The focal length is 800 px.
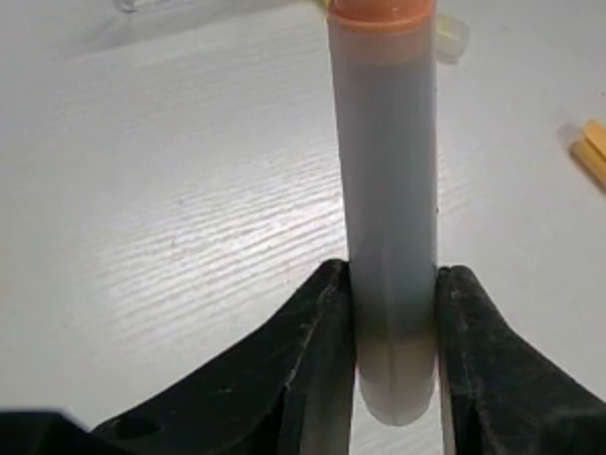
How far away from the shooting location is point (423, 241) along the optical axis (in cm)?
12.7

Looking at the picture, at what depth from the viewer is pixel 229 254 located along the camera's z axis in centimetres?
39.3

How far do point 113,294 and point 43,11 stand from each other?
15.5 centimetres

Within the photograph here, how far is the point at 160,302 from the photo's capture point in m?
0.378

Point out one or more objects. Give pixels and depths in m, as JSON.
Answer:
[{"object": "stubby marker", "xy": [386, 119], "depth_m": 0.113}]

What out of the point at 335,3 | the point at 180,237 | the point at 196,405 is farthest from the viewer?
the point at 180,237

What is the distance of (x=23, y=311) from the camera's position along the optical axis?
36.6 cm

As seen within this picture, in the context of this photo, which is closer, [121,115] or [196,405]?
[196,405]

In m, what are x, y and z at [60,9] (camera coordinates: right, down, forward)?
(-0.122, -0.112, 0.425)

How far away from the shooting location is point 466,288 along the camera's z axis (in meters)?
0.121

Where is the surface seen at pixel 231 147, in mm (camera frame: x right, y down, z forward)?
(-35, -41, 415)

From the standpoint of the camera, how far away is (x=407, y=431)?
338mm

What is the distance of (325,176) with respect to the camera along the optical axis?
420mm

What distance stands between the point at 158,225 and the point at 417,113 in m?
0.291

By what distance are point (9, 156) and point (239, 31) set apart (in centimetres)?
13.5

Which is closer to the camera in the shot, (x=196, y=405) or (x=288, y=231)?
(x=196, y=405)

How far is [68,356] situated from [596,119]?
32.5 centimetres

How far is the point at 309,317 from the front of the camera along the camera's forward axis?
113 millimetres
